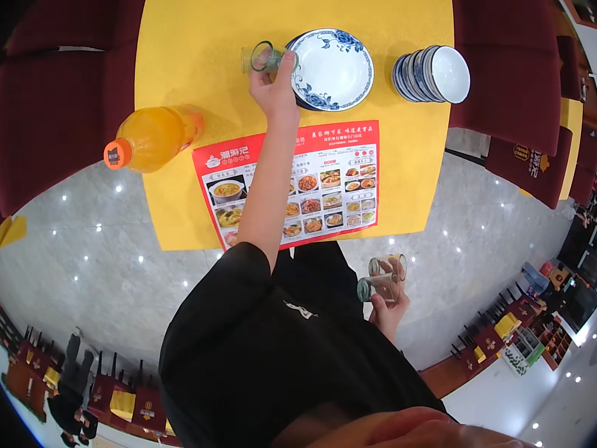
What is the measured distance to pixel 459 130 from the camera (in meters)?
1.198

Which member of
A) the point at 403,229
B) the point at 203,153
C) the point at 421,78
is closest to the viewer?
the point at 421,78

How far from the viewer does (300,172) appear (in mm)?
504

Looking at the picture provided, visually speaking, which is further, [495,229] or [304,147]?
[495,229]

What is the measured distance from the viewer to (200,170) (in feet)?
1.505

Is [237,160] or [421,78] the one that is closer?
[421,78]

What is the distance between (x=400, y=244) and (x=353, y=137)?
52.27 inches

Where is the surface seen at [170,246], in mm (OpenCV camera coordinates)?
(-336, 61, 534)

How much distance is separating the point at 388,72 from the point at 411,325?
2636 mm

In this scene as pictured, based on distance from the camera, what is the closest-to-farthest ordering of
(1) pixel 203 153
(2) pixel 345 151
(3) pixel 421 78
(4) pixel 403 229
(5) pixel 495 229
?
(3) pixel 421 78
(1) pixel 203 153
(2) pixel 345 151
(4) pixel 403 229
(5) pixel 495 229

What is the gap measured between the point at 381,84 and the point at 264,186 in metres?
0.353

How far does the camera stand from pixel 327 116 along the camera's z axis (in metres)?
0.454

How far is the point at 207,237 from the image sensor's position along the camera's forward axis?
536 mm

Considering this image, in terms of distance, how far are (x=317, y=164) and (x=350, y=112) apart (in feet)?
0.467

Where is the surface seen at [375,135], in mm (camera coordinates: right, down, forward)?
(178, -207, 486)

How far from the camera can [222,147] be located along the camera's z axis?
1.454ft

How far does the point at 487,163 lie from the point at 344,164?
3.480ft

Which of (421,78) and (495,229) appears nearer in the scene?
(421,78)

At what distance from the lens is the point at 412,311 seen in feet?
6.839

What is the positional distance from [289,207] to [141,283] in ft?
4.626

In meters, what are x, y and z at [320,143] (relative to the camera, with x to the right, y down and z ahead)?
(0.047, -0.176, 0.480)

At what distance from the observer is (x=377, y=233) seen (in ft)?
2.060

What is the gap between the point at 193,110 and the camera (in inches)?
13.50
